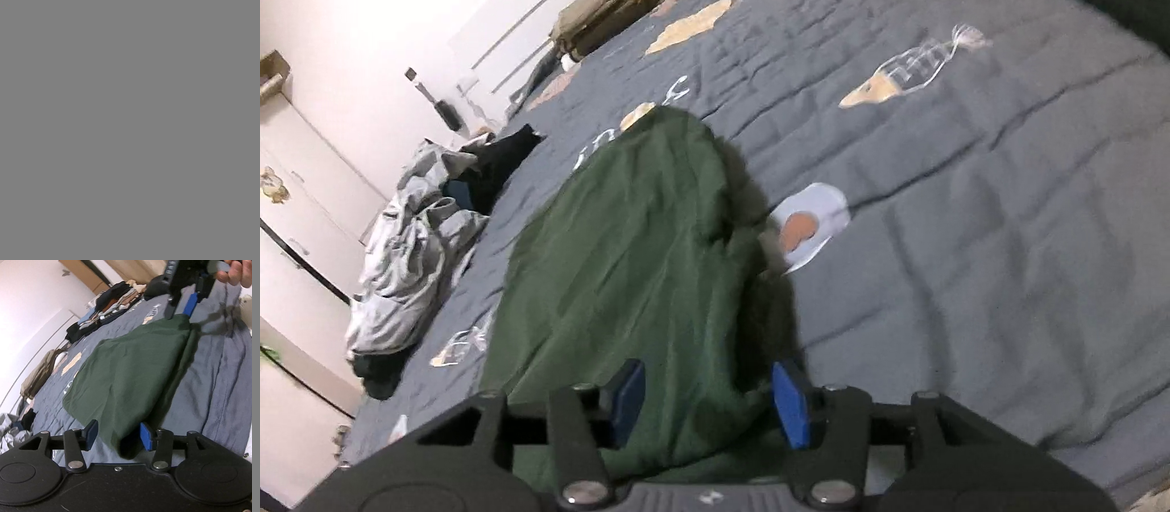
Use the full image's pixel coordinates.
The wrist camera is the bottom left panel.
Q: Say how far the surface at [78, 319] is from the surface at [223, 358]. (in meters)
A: Looks like 2.04 m.
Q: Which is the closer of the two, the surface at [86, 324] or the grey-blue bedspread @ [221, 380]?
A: the grey-blue bedspread @ [221, 380]
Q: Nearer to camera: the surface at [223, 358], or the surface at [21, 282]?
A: The nearer one is the surface at [223, 358].
